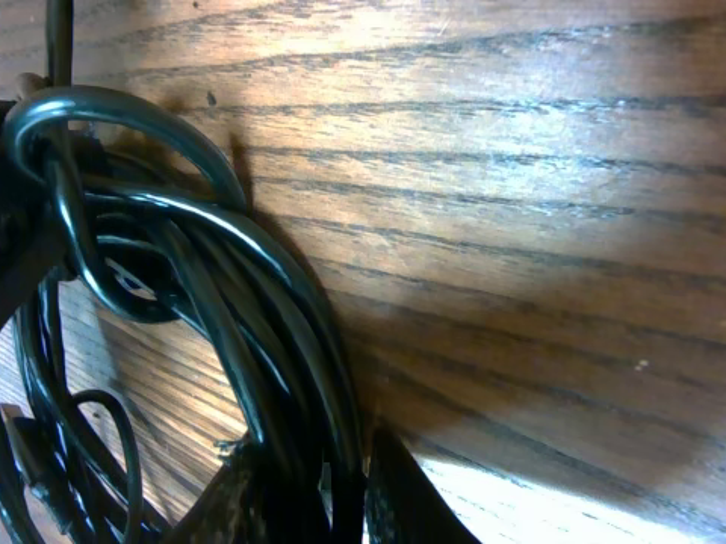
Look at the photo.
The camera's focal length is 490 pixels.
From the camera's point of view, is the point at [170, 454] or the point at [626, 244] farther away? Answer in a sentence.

Measured from the camera, the farther of the point at [626, 244] and the point at [170, 454] is the point at [170, 454].

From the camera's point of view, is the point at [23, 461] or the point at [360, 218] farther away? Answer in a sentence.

Measured from the camera, the farther of the point at [360, 218] and the point at [23, 461] is the point at [23, 461].

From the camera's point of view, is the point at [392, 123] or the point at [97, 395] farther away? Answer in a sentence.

Measured from the camera, the farther of the point at [97, 395] and the point at [392, 123] is the point at [97, 395].

